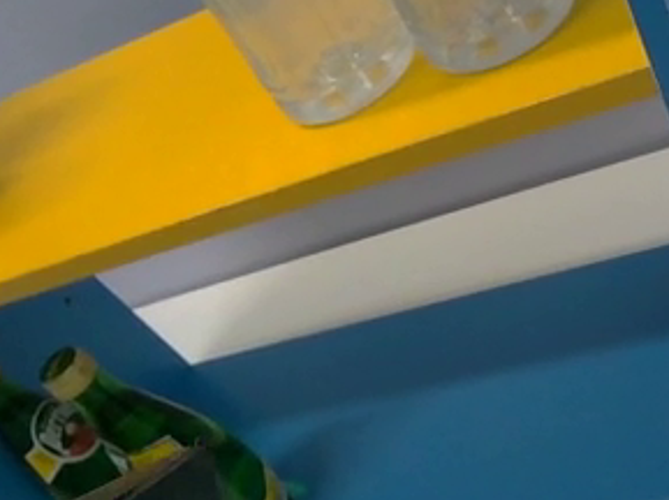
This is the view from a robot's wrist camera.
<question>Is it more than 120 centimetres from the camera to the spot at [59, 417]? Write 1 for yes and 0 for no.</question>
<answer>0</answer>
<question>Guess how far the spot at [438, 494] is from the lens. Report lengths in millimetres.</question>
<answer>552 millimetres.</answer>
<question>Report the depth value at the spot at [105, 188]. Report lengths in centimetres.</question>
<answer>44.7 centimetres.</answer>
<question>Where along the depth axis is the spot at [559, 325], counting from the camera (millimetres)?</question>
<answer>596 millimetres.</answer>
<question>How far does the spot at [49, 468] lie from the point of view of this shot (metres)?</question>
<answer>0.599 metres.</answer>
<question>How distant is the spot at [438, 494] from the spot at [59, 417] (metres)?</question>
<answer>0.243 metres.</answer>
